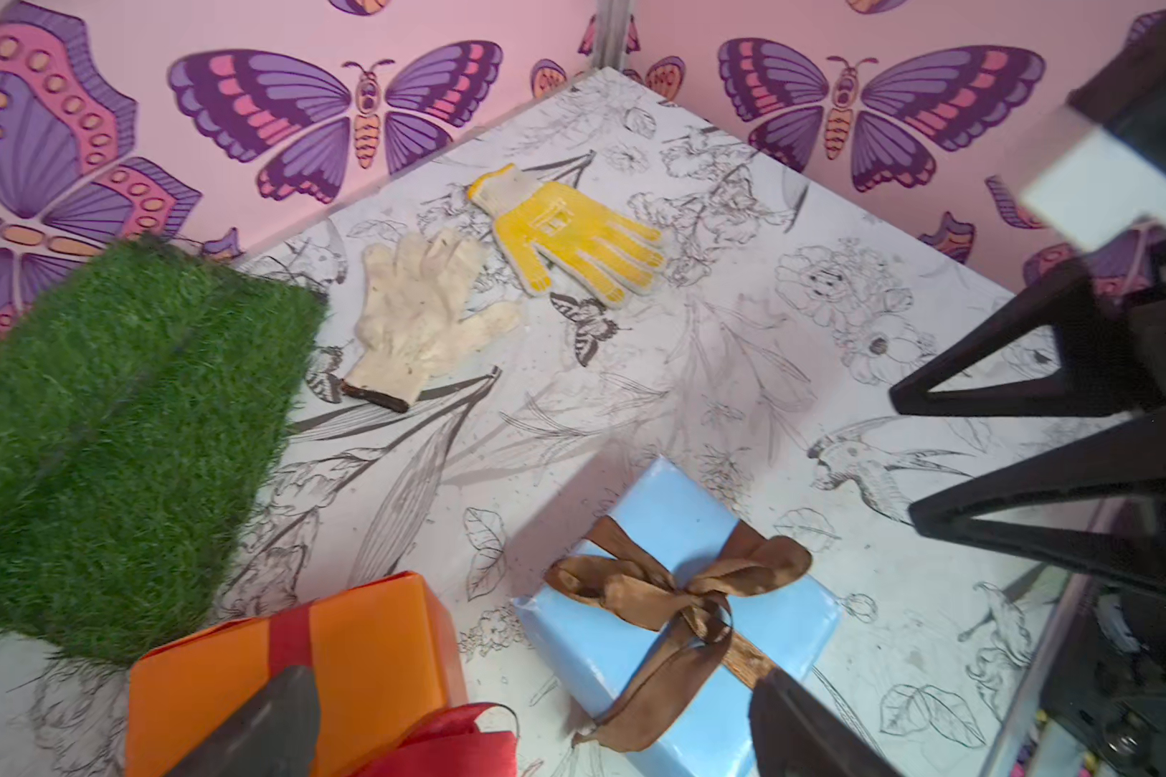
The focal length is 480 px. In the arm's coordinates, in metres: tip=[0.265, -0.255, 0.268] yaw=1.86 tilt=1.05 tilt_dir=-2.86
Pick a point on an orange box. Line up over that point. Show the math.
Orange box: pixel (384, 646)
Spot straight below the gripper: (534, 740)
Gap right in the picture ≈ -0.072 m
Gap up in the picture ≈ 0.033 m
Picture right, in the arm's axes = (cos(yaw), sin(yaw)) = (cos(1.86), sin(1.86)) = (-0.285, 0.958)
Picture up, in the arm's axes = (-sin(yaw), cos(yaw)) = (-0.958, -0.285)
Move = gap right × picture right + gap up × picture up = -0.072 × (-0.285, 0.958) + 0.033 × (-0.958, -0.285) = (-0.011, -0.078) m
Target = tip + move = (0.265, -0.255) + (-0.011, -0.078) = (0.254, -0.333) m
Distance to move = √((-0.011)² + (-0.078)²) = 0.079 m
Already lined up (within 0.02 m)? 0.079 ≥ 0.02, so no
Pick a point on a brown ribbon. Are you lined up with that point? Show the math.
Brown ribbon: pixel (624, 583)
Spot straight below the gripper: (534, 740)
Gap right in the picture ≈ 0.045 m
Gap up in the picture ≈ 0.061 m
Picture right, in the arm's axes = (cos(yaw), sin(yaw)) = (cos(1.86), sin(1.86)) = (-0.285, 0.958)
Picture up, in the arm's axes = (-sin(yaw), cos(yaw)) = (-0.958, -0.285)
Move = gap right × picture right + gap up × picture up = 0.045 × (-0.285, 0.958) + 0.061 × (-0.958, -0.285) = (-0.071, 0.026) m
Target = tip + move = (0.265, -0.255) + (-0.071, 0.026) = (0.194, -0.229) m
Distance to move = √((-0.071)² + 0.026²) = 0.076 m
Lined up (within 0.02 m)? 0.076 ≥ 0.02, so no
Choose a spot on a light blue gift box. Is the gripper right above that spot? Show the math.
Light blue gift box: pixel (700, 760)
Spot straight below the gripper: (534, 740)
Gap right in the picture ≈ 0.081 m
Gap up in the picture ≈ -0.011 m
Picture right, in the arm's axes = (cos(yaw), sin(yaw)) = (cos(1.86), sin(1.86)) = (-0.285, 0.958)
Picture up, in the arm's axes = (-sin(yaw), cos(yaw)) = (-0.958, -0.285)
Move = gap right × picture right + gap up × picture up = 0.081 × (-0.285, 0.958) + (-0.011) × (-0.958, -0.285) = (-0.013, 0.081) m
Target = tip + move = (0.265, -0.255) + (-0.013, 0.081) = (0.252, -0.174) m
Distance to move = √((-0.013)² + 0.081²) = 0.082 m
Lined up (within 0.02 m)? 0.082 ≥ 0.02, so no
